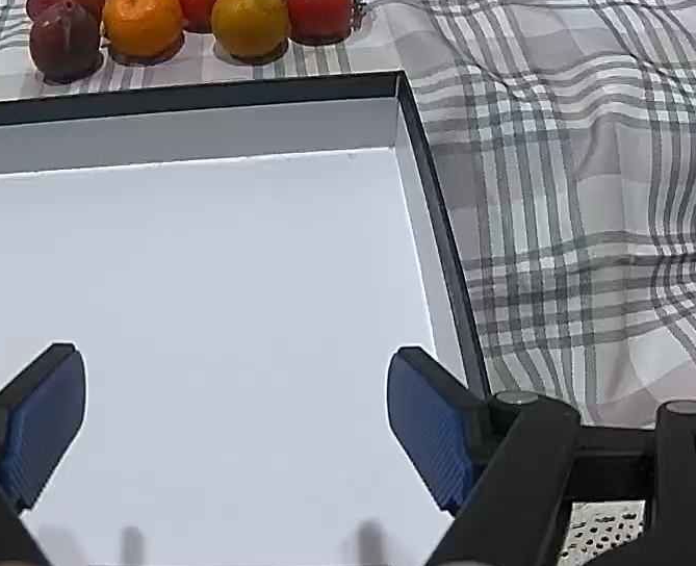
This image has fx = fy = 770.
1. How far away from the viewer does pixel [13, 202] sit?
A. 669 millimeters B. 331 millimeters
B
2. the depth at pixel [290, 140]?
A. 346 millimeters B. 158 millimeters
A
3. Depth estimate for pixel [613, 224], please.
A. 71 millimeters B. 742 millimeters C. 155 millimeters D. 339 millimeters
D
